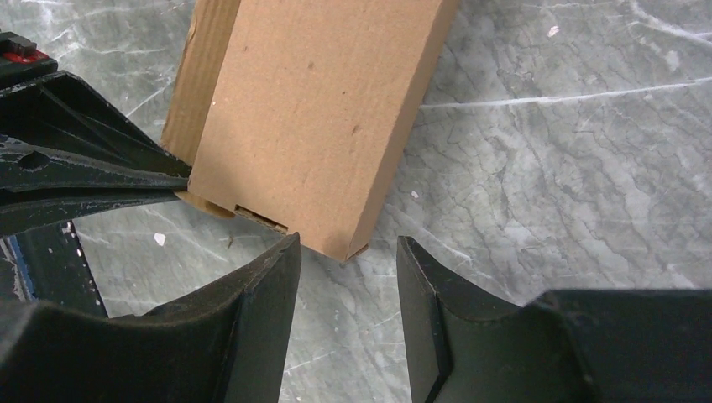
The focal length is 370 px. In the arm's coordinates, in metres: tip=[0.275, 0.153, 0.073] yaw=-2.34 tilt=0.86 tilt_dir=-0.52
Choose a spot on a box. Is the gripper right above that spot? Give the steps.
Box: at (305, 71)
Spot straight below the gripper: (361, 238)
Gap right in the image ≈ -0.024 m
Gap up in the image ≈ 0.075 m
Image right, in the arm's axes = (cos(yaw), sin(yaw)) = (cos(-2.34), sin(-2.34)) = (-0.696, -0.718)
Image up, in the arm's axes = (-sin(yaw), cos(yaw)) = (0.718, -0.696)
Move = gap right · image right + gap up · image up = -0.024 · (-0.696, -0.718) + 0.075 · (0.718, -0.696) = (0.071, -0.035) m
New position = tip + move = (0.275, 0.153) + (0.071, -0.035) = (0.346, 0.118) m
Length of the move = √(0.071² + (-0.035)²) = 0.079 m
Lined up (within 0.02 m)? 0.079 ≥ 0.02, so no
